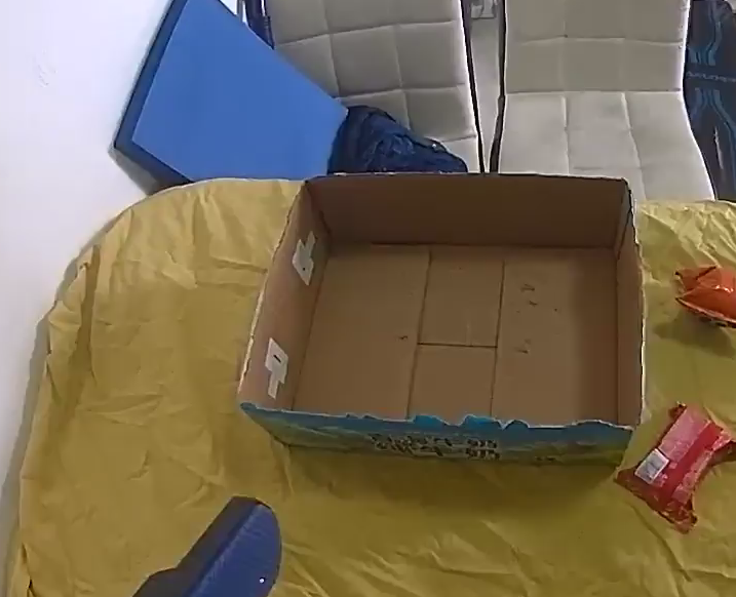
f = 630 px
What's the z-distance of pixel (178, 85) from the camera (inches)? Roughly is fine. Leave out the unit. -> 32
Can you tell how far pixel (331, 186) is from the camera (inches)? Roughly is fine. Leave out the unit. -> 25
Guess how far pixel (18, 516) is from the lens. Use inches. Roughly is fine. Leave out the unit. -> 24
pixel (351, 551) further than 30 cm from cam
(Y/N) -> Y.
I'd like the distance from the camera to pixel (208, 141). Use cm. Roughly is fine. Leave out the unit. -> 88
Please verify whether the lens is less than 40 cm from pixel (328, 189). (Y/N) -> N.
